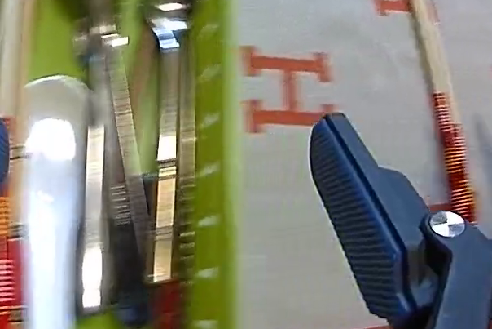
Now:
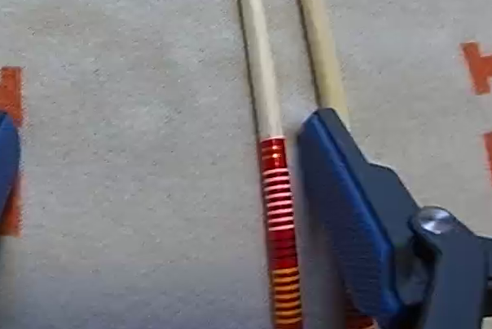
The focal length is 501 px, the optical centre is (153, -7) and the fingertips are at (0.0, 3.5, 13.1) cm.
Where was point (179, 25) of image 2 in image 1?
[387, 39]
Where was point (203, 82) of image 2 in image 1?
[400, 66]
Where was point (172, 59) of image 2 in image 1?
[387, 54]
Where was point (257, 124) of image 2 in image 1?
[431, 87]
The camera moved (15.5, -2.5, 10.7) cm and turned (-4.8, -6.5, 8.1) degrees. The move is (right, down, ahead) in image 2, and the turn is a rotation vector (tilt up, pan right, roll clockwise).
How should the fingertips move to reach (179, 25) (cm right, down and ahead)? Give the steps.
In image 1: (387, 39)
Lens distortion: too large to triangulate
Estimated depth: about 13.7 cm
Right of the camera = (x - centre x) * depth / focal length = (179 - 153) * 13.7 / 501 = 0.7 cm
Down from the camera = (y - centre y) * depth / focal length = (25 - (-7)) * 13.7 / 501 = 0.9 cm
Offset = (right, down, depth) - fingertips = (0.7, 0.9, 13.7) - (0.0, 3.5, 13.1) = (0.7, -2.6, 0.6) cm
Between the fingers? no
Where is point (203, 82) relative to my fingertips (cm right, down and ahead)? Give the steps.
In image 1: (400, 66)
Lens distortion: too large to triangulate
Estimated depth: about 12.9 cm
Right of the camera = (x - centre x) * depth / focal length = (203 - 153) * 12.9 / 501 = 1.3 cm
Down from the camera = (y - centre y) * depth / focal length = (82 - (-7)) * 12.9 / 501 = 2.3 cm
Offset = (right, down, depth) - fingertips = (1.3, 2.3, 12.9) - (0.0, 3.5, 13.1) = (1.3, -1.2, -0.2) cm
Between the fingers? maybe
